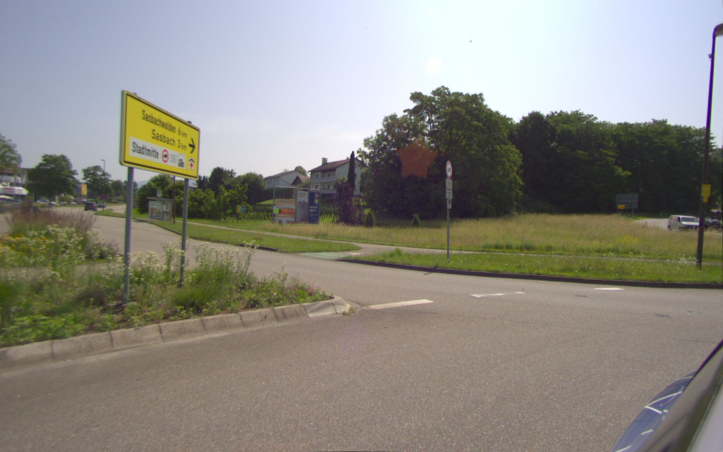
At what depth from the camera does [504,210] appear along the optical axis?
196 ft

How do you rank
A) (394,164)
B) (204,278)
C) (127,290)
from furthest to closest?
(394,164) → (204,278) → (127,290)

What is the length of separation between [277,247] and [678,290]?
1301 cm

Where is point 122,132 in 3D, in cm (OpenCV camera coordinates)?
(-322, -118, 514)

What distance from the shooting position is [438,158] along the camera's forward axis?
2353 inches

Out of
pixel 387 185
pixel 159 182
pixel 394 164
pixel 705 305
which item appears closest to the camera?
pixel 705 305

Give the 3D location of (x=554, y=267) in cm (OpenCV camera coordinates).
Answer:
(595, 134, 1125)

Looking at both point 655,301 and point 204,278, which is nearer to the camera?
point 204,278

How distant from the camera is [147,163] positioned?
5707 mm

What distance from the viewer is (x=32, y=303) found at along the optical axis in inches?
208

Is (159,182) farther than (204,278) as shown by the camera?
Yes

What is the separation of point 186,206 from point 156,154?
52197mm

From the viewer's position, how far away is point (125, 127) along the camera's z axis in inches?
204

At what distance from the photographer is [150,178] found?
6947 cm

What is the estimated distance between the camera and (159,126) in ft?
19.7

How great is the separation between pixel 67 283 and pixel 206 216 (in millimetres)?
45307

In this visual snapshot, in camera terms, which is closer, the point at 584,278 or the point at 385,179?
the point at 584,278

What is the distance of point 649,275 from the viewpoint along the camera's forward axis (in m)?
10.1

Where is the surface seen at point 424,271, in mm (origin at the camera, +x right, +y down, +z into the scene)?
(1987, 1405, 11031)

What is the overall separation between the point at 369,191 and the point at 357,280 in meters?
53.7

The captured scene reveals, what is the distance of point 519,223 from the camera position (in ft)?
138

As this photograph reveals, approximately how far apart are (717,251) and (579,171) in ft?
223

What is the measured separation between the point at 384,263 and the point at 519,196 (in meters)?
61.8
